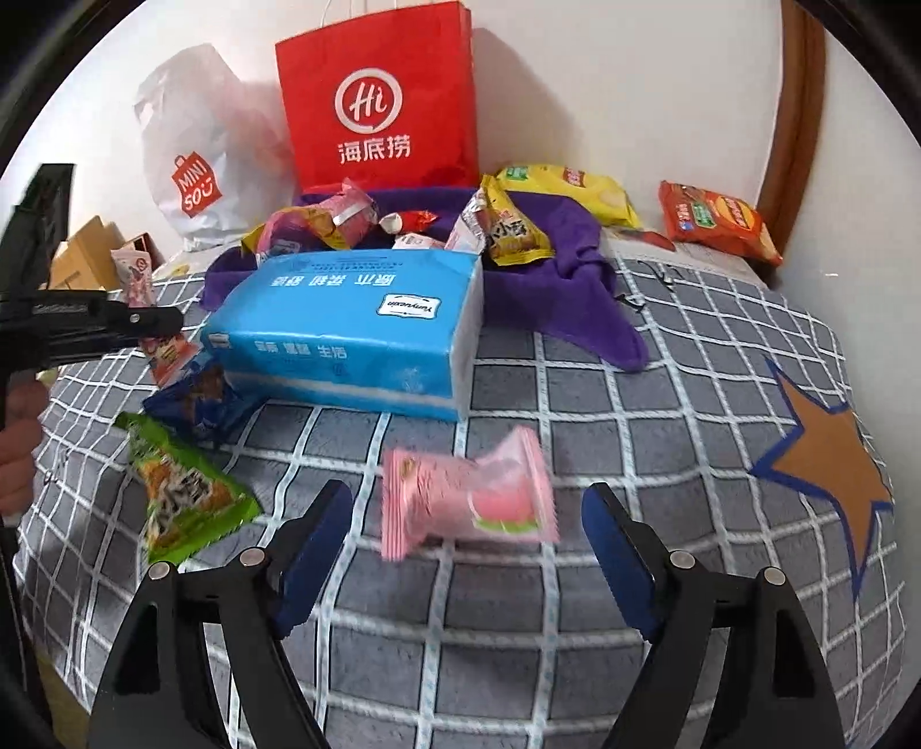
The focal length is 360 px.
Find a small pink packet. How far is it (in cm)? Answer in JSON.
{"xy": [467, 496], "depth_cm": 13.7}
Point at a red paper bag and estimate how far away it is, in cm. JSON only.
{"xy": [380, 98], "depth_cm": 28.8}
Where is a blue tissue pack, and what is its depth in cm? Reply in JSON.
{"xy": [346, 323], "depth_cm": 15.3}
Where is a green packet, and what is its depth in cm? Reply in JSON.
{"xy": [185, 496], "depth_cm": 12.1}
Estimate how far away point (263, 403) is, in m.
0.195
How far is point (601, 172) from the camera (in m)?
0.412
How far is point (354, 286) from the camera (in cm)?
16.9
